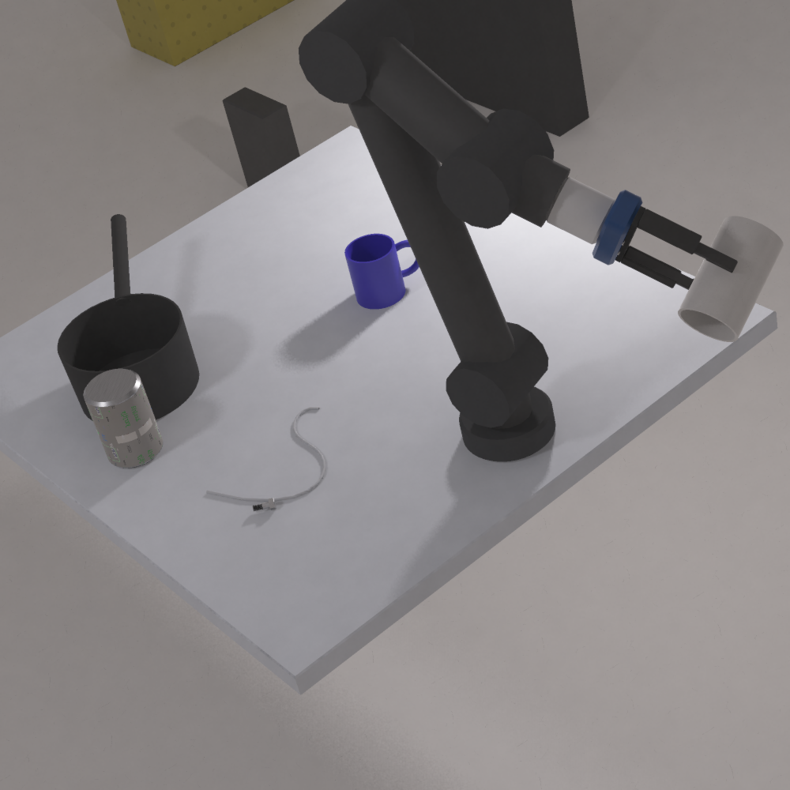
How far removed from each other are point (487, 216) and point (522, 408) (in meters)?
0.352

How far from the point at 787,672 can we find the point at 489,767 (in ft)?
1.666

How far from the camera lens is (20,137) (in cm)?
486.3

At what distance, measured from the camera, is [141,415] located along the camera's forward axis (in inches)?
87.25

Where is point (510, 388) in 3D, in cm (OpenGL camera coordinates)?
(13.4, 0.8, -205.5)

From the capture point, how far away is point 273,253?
257.9cm

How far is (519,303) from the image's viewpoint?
2364 mm

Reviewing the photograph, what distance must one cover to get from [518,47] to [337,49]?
245.6cm

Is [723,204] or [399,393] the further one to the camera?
[723,204]

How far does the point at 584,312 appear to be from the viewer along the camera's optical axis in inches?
91.34

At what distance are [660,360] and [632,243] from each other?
5.636ft

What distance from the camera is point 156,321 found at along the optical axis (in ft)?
7.912

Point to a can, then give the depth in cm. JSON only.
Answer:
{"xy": [123, 418], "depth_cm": 220.2}

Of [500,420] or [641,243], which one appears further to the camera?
[641,243]

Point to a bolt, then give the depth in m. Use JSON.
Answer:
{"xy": [265, 505], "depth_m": 2.132}

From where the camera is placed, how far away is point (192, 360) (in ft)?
7.713

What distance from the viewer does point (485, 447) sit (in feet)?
6.925

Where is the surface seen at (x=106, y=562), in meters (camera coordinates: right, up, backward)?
(-0.557, -0.324, -3.416)
